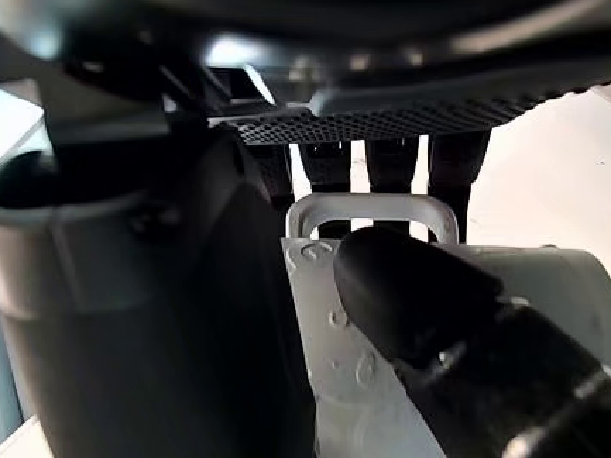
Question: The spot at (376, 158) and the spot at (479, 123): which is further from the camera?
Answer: The spot at (376, 158)

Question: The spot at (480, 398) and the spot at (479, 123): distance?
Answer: 0.056 metres

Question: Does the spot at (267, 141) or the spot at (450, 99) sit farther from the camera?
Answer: The spot at (267, 141)

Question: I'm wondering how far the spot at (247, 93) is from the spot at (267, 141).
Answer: 0.027 metres

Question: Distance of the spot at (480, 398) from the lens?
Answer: 0.056 metres

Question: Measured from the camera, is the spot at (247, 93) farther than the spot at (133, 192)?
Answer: Yes

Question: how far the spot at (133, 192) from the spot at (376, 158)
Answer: 0.099 metres

